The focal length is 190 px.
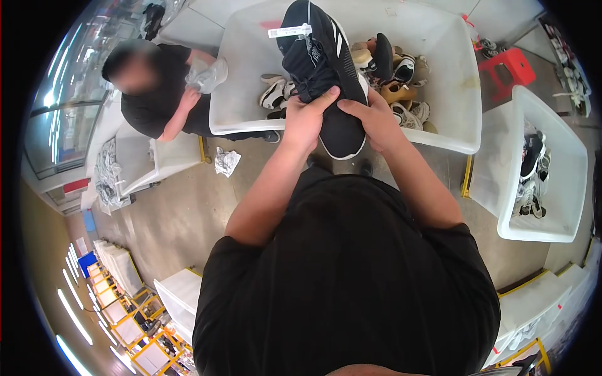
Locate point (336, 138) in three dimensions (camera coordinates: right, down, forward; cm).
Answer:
(3.5, -9.6, 32.3)

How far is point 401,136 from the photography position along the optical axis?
29.3 cm

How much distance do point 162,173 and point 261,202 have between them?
1.53 meters

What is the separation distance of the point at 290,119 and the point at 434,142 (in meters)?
0.64

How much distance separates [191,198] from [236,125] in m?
1.96

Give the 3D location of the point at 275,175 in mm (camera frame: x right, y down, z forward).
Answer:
(-67, -32, 317)

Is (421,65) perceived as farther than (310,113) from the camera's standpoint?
Yes

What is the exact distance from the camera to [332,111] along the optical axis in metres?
0.30

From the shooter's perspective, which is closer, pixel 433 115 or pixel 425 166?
pixel 425 166

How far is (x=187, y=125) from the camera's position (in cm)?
108.6

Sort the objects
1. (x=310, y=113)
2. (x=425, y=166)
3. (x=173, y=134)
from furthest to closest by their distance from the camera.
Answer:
(x=173, y=134) > (x=425, y=166) > (x=310, y=113)

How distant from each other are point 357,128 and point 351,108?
0.04 meters

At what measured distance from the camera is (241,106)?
1073 mm

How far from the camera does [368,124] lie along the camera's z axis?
29.3 centimetres

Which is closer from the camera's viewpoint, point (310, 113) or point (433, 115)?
point (310, 113)

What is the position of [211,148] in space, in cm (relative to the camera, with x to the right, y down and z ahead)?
(-114.6, -50.1, 184.8)

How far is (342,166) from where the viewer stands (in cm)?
150.9

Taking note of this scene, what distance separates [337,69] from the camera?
243mm

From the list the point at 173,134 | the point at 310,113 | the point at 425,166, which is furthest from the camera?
the point at 173,134

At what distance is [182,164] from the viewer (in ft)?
4.69

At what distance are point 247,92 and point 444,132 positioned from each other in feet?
3.99

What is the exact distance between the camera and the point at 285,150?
0.31m

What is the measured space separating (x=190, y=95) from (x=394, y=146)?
91.8 cm
